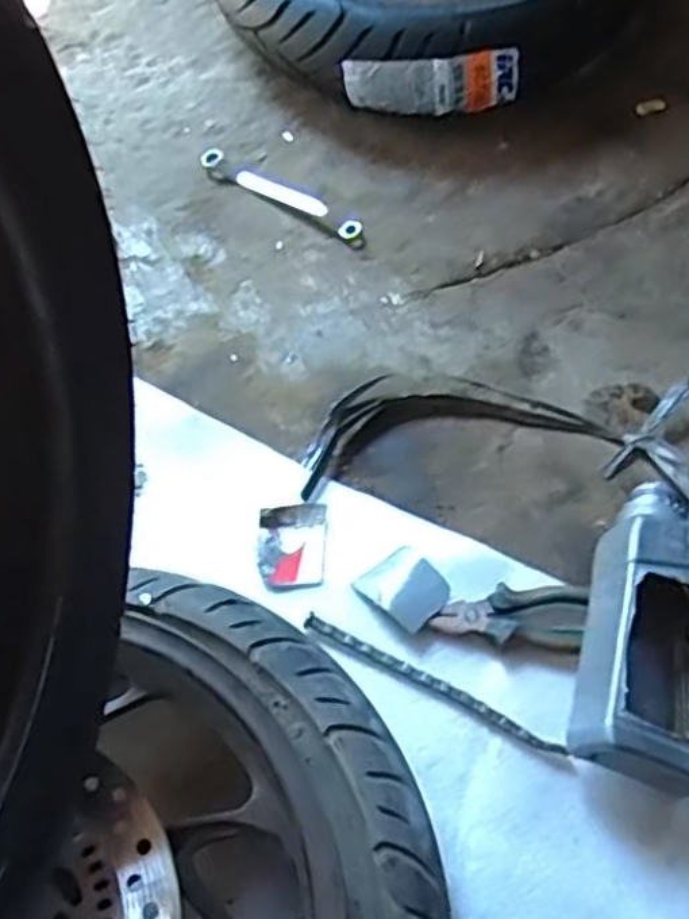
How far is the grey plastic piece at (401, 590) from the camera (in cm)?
67.1
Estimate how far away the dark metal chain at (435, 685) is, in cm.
64.1
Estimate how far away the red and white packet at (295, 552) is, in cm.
69.6
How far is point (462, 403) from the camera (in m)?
0.74
